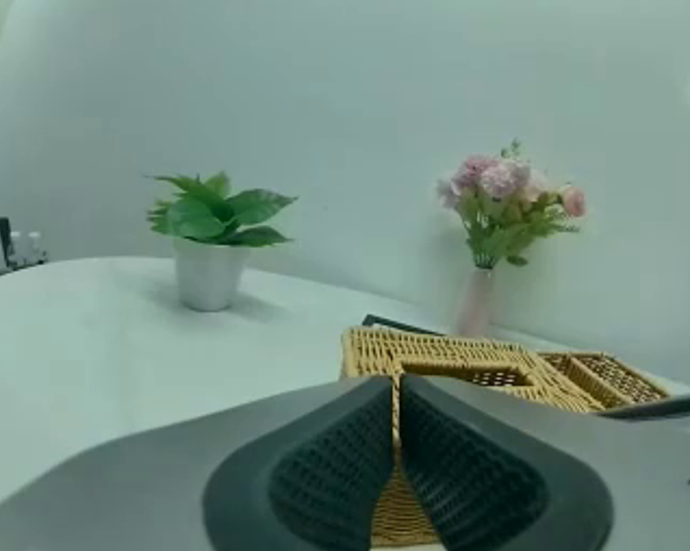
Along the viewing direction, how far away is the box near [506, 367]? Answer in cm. 24cm from the camera.
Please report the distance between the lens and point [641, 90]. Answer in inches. I'd estimate 17in.
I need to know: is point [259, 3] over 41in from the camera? No.
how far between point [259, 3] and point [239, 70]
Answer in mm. Close to 185mm.
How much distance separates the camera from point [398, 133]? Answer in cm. Its depth is about 61cm.
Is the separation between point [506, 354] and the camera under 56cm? Yes.
